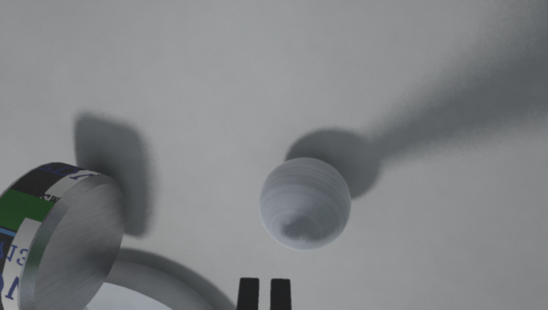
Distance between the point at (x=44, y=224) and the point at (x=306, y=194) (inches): 4.7
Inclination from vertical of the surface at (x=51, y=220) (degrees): 15
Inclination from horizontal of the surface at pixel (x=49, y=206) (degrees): 75
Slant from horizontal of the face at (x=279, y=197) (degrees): 50
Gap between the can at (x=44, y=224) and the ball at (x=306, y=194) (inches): 3.5
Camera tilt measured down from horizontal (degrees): 52
